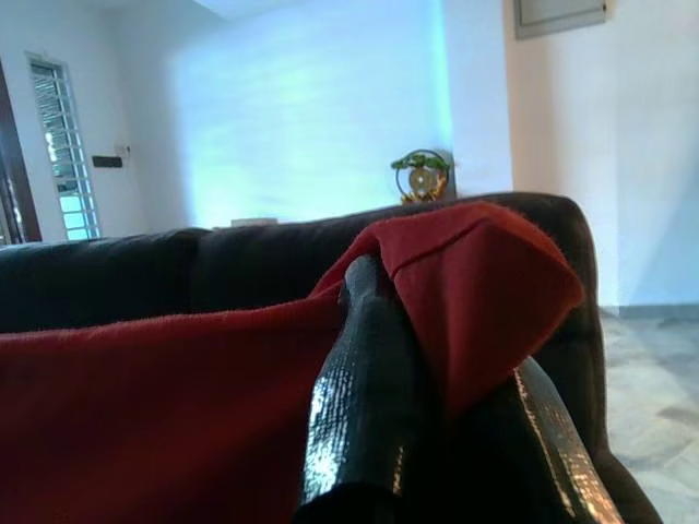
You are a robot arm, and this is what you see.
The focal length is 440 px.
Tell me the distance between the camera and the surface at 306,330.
About 0.095 metres.

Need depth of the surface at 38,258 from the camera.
0.943 metres.

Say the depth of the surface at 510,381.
About 0.064 metres.

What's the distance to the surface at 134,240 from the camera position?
Maybe 0.900 metres.

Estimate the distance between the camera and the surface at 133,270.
Looks like 0.855 metres.

